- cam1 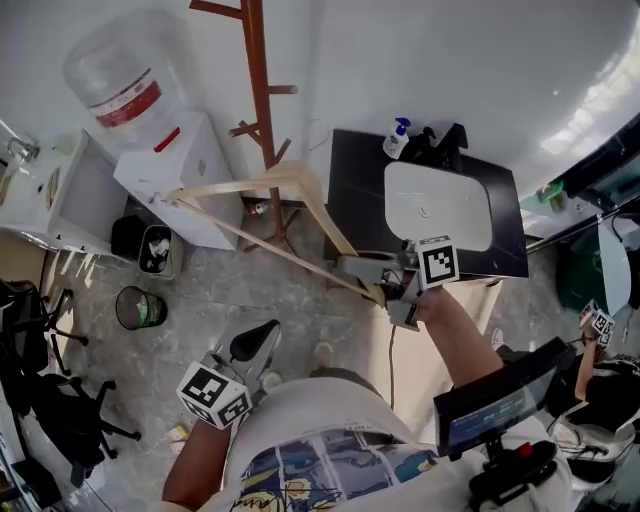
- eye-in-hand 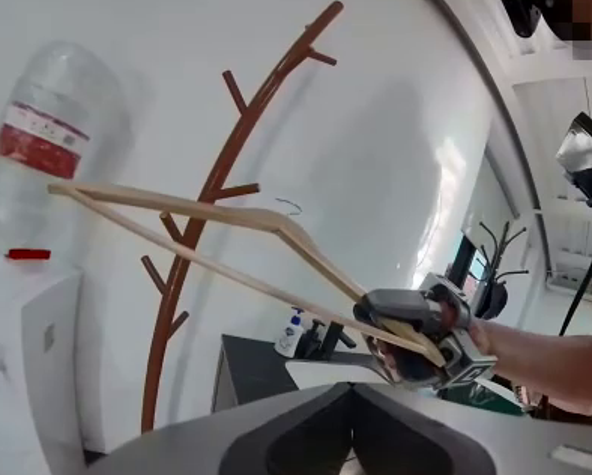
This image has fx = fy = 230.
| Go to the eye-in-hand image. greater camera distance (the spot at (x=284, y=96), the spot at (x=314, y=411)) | spot at (x=284, y=96) |
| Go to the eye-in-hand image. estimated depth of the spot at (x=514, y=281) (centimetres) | 210.8 |
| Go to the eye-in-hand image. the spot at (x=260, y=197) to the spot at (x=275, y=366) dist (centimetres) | 51.6 |
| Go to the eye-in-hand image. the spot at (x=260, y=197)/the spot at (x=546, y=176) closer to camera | spot at (x=260, y=197) |
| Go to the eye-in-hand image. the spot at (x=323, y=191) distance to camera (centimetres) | 80.1 |
